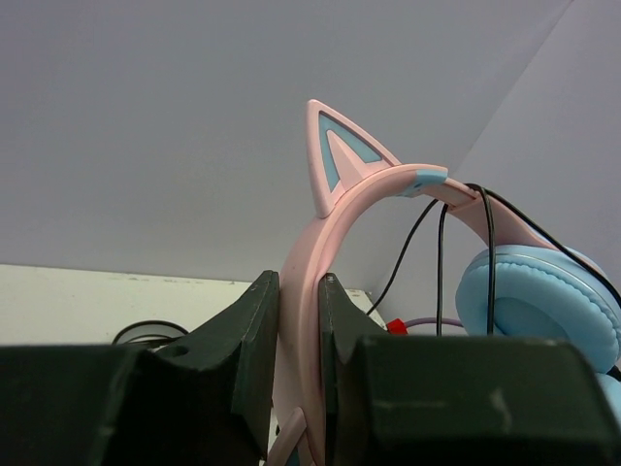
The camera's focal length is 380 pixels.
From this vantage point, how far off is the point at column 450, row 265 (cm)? About 96.4cm.
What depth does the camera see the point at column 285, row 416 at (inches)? Somewhere near 5.0in.
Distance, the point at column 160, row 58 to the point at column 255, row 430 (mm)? Around 628mm.
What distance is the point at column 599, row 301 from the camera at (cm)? 18.8cm from the camera.
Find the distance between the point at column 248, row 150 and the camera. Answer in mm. Approximately 735mm.
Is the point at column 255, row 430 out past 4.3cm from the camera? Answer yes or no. Yes.
